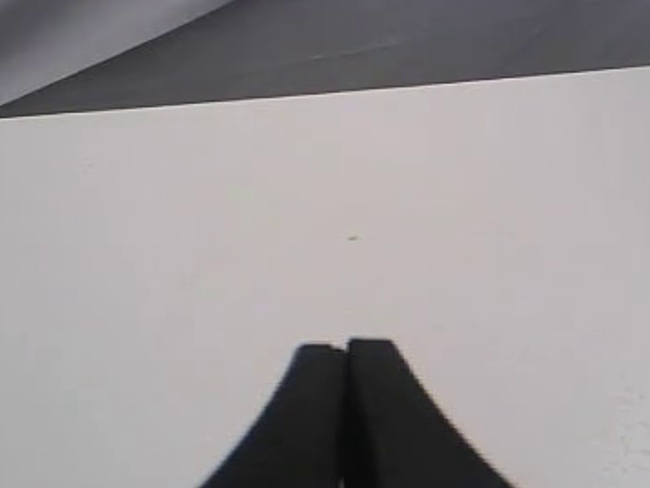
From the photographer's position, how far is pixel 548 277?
0.475 metres

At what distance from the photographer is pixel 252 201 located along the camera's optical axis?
55.6 centimetres

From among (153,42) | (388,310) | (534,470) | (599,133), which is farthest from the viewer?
(153,42)

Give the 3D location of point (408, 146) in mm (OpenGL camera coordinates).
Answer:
(58, 67, -615)

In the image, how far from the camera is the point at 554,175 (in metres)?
0.571

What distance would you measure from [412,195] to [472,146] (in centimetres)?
8.3

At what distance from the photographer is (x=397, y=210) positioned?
539 mm

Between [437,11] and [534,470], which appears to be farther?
[437,11]

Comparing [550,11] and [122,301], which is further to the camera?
[550,11]

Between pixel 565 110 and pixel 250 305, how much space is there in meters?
0.322

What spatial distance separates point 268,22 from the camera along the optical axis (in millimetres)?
1227

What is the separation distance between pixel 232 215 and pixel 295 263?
6.7 cm

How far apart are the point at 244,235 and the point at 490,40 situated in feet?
2.890

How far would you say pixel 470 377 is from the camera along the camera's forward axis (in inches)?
16.14

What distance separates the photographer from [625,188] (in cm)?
55.4

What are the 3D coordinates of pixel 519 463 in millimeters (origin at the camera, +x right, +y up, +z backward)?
(79, -88, -366)

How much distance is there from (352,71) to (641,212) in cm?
80.7

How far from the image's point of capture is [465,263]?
48.9 centimetres

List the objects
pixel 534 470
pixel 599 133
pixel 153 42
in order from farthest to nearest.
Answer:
pixel 153 42 → pixel 599 133 → pixel 534 470

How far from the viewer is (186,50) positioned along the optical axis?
1.230 meters

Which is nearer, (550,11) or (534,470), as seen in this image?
(534,470)

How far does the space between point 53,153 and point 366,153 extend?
216 millimetres

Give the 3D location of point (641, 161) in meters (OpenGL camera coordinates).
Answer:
(0.208, 0.054, -0.585)
